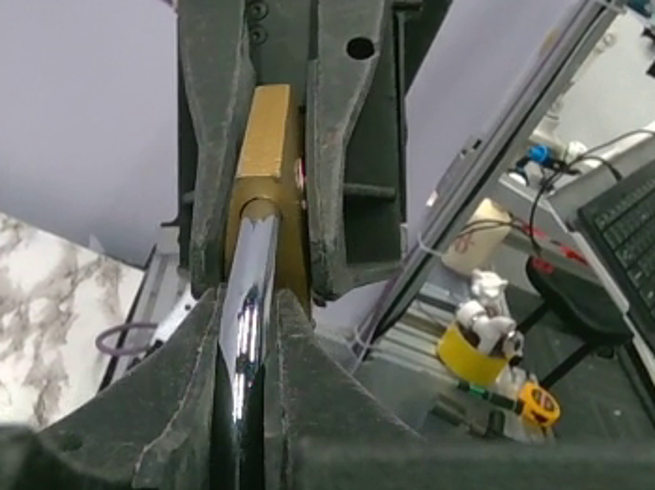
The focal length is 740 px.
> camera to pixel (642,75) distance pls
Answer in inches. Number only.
144.8
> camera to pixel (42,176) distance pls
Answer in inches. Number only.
34.3
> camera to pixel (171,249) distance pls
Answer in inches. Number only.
36.8
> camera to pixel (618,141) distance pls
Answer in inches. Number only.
35.3
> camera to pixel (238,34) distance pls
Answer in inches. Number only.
7.7
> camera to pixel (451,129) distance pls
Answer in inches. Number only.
32.6
